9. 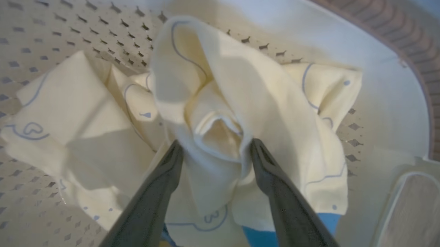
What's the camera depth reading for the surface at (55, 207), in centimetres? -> 17.3 centimetres from the camera.
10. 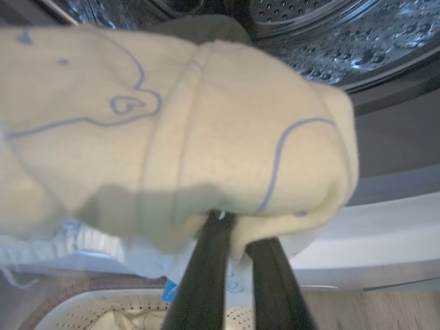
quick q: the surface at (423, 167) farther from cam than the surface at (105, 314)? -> No
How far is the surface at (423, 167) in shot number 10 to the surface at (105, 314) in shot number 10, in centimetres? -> Approximately 37.4 centimetres.
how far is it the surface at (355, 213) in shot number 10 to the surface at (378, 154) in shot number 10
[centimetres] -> The distance is about 6.4 centimetres.
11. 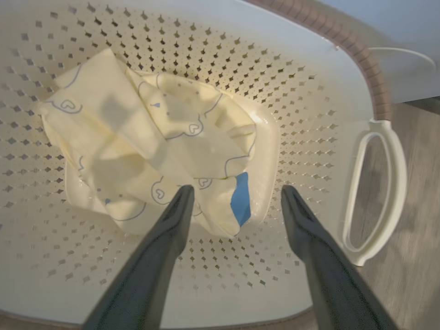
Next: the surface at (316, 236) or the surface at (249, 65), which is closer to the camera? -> The nearer one is the surface at (316, 236).
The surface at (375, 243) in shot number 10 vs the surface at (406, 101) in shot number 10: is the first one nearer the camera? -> No
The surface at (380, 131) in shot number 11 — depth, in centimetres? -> Looks like 14.4 centimetres.
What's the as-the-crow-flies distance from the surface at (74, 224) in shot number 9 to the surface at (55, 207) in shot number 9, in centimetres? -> ~3.0 centimetres
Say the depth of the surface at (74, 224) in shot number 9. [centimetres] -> Around 17.0 centimetres.
